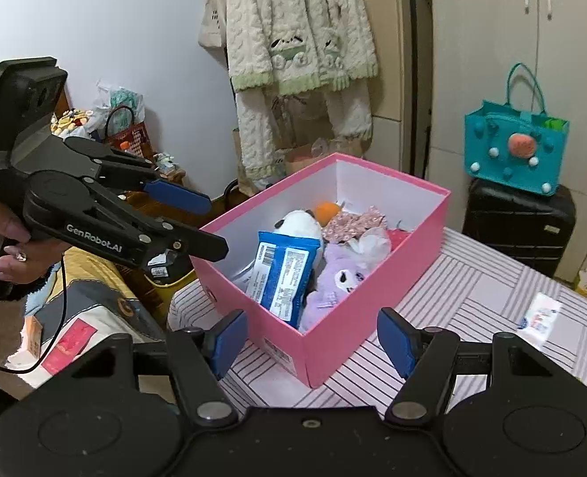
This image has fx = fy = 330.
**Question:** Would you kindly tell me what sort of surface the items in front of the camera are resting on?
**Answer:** They are resting on a light surface with a dark striped pattern.

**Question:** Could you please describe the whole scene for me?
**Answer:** A pink box with a white interior holds a blue and white packet, a purple plush toy and other soft items. Black robot grippers with blue pads reach in from the left and the bottom of the view, and a hand is visible at the left edge. Behind the box there are hanging pale garments, a teal bag on top of a black case, and light-coloured cupboards.

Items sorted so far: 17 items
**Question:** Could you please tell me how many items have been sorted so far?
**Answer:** 17 items

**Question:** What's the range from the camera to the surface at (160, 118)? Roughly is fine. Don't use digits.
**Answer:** one hundred thirty-eight centimetres

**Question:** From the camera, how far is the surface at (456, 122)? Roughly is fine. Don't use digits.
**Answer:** ninety-eight centimetres

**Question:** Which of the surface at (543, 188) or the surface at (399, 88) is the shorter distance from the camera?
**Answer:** the surface at (543, 188)

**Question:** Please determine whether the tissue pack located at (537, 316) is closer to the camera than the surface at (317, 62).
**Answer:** yes

